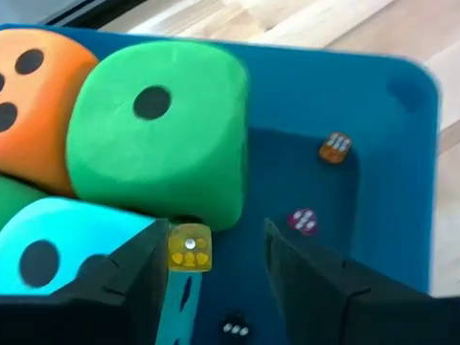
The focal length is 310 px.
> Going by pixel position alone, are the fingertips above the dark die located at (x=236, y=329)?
yes
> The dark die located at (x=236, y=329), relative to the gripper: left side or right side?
right
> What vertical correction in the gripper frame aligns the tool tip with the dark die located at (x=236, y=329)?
down 0.082 m
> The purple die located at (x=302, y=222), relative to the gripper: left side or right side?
right
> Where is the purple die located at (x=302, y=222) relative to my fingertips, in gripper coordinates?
right 0.053 m, down 0.029 m and forward 0.057 m
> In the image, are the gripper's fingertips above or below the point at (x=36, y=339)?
above
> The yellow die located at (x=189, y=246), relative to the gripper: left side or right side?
left
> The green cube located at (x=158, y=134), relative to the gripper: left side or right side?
left
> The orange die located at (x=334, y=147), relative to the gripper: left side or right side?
right
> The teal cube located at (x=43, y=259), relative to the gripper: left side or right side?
left
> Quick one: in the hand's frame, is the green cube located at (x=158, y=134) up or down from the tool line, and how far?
up 0.027 m
